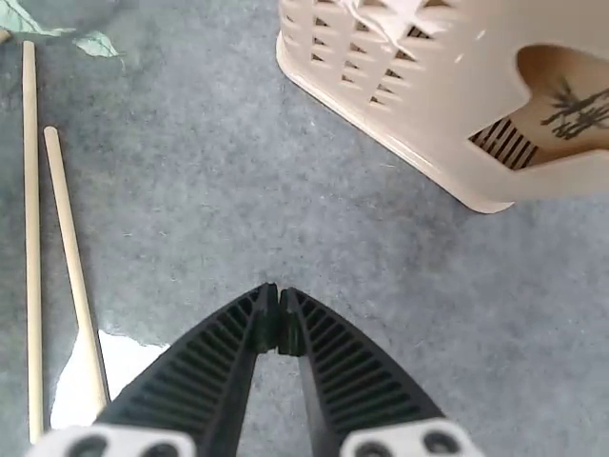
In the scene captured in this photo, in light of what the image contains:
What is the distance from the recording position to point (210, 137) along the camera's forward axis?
214mm

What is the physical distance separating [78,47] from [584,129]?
0.221 meters

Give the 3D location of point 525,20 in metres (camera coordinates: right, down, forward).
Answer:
(0.044, -0.044, 0.090)

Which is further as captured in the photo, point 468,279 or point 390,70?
point 468,279

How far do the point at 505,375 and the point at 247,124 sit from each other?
181mm

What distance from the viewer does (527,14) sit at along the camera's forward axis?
0.089 meters

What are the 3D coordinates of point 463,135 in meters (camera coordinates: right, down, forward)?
(0.055, -0.034, 0.157)

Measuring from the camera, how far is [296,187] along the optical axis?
215 millimetres

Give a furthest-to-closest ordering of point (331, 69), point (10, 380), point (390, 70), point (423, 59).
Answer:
point (10, 380), point (331, 69), point (390, 70), point (423, 59)

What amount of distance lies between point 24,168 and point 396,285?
0.192m

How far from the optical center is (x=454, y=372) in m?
0.216

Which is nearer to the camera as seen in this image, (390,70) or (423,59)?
(423,59)

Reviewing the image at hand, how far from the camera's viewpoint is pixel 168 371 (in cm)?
9.1

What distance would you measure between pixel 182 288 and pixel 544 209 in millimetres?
187

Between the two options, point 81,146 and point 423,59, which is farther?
point 81,146

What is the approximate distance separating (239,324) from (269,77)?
14.3cm

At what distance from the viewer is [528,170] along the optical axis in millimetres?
151

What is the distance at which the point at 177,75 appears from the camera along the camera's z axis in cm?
21.4

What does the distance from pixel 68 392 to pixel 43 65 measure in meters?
0.160

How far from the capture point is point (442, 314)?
217 millimetres

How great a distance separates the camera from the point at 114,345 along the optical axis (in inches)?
8.24

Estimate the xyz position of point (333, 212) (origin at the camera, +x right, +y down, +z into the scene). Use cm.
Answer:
(1.0, -0.8, 21.5)

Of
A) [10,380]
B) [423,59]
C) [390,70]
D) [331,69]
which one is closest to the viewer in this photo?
[423,59]
